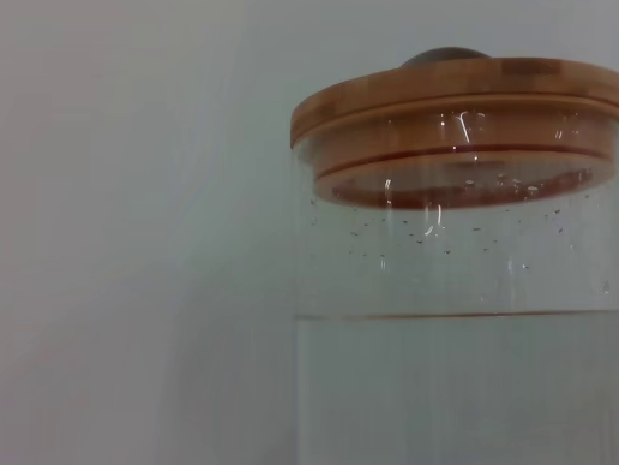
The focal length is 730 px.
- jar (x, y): [464, 309]
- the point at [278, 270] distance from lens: 451 mm
